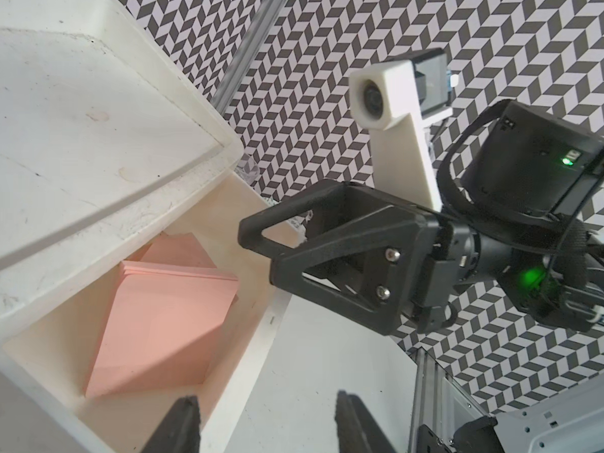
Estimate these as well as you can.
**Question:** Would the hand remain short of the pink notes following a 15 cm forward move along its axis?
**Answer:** No.

